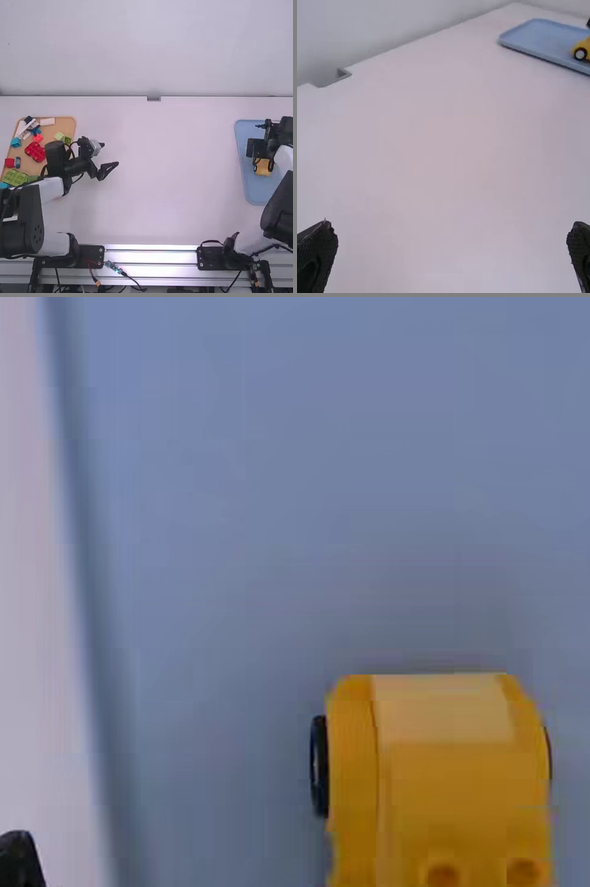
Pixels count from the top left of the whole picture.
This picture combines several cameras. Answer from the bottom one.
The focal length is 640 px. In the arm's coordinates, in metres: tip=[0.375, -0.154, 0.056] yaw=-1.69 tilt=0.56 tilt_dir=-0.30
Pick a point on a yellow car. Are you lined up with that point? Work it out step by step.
Yellow car: pixel (458, 786)
Where the gripper would land: (335, 810)
Error right in the image ≈ 0.023 m
Error up in the image ≈ 0.007 m
Image right, in the arm's axes = (cos(yaw), sin(yaw)) = (cos(-1.69), sin(-1.69)) = (-0.119, -0.993)
Image up, in the arm's axes = (-sin(yaw), cos(yaw)) = (0.993, -0.119)
Move = error right * image right + error up * image up = 0.023 * (-0.119, -0.993) + 0.007 * (0.993, -0.119) = (0.004, -0.024) m
New position = tip + move = (0.375, -0.154) + (0.004, -0.024) = (0.379, -0.178) m
Length of the move = sqrt(0.004^2 + (-0.024)^2) = 0.024 m
Lined up (within 0.02 m)? 0.024 >= 0.02, so no
